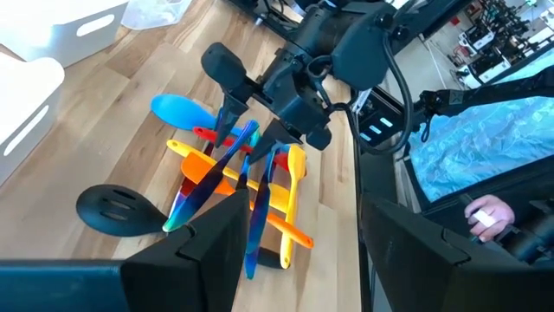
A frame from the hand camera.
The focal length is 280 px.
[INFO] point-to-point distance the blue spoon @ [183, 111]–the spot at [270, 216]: 0.20 meters
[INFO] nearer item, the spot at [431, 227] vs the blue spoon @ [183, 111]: The spot at [431, 227]
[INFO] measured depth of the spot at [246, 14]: 0.67 meters
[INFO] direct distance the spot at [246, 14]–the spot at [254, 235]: 0.55 meters
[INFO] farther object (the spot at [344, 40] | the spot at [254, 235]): The spot at [254, 235]
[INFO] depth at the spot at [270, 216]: 0.39 meters
